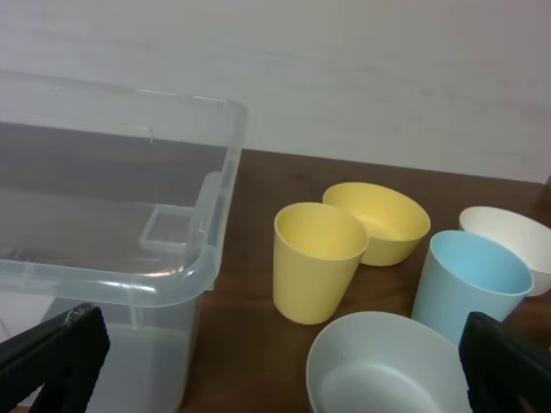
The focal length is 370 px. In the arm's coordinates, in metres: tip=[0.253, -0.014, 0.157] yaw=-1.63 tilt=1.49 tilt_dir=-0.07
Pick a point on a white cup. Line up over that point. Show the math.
White cup: pixel (550, 257)
Going straight down, the gripper lands: below the image
Offset right in the image ≈ 0.303 m
Offset up in the image ≈ 0.250 m
Image right, in the arm's axes = (cos(yaw), sin(yaw)) = (cos(-1.63), sin(-1.63)) = (-0.059, -0.998)
Image up, in the arm's axes = (-sin(yaw), cos(yaw)) = (0.998, -0.059)
Move = offset right × image right + offset up × image up = 0.303 × (-0.059, -0.998) + 0.250 × (0.998, -0.059) = (0.232, -0.317) m
New position = tip + move = (0.253, -0.014) + (0.232, -0.317) = (0.485, -0.331) m
Distance to move = √(0.232² + (-0.317)²) = 0.393 m
Lined up before the move (within 0.02 m)? 0.393 ≥ 0.02, so no
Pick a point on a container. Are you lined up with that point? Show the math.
Container: pixel (76, 171)
Going straight down, the gripper lands: below the image
Offset right in the image ≈ -0.203 m
Offset up in the image ≈ 0.288 m
Image right, in the arm's axes = (cos(yaw), sin(yaw)) = (cos(-1.63), sin(-1.63)) = (-0.059, -0.998)
Image up, in the arm's axes = (-sin(yaw), cos(yaw)) = (0.998, -0.059)
Move = offset right × image right + offset up × image up = -0.203 × (-0.059, -0.998) + 0.288 × (0.998, -0.059) = (0.299, 0.186) m
New position = tip + move = (0.253, -0.014) + (0.299, 0.186) = (0.552, 0.172) m
Distance to move = √(0.299² + 0.186²) = 0.352 m
Lined up (within 0.02 m)? 0.352 ≥ 0.02, so no
